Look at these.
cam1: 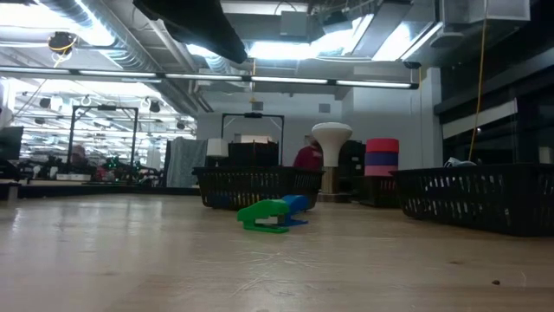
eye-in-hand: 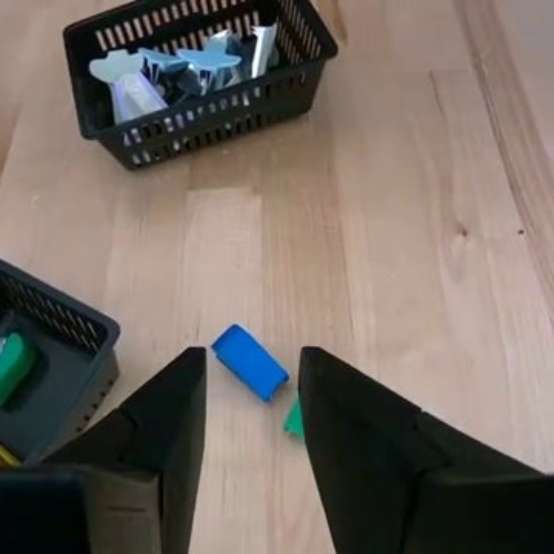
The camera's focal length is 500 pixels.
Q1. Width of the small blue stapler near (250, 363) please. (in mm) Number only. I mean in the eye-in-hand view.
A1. 20

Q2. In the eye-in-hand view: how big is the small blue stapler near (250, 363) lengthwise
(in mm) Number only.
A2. 39

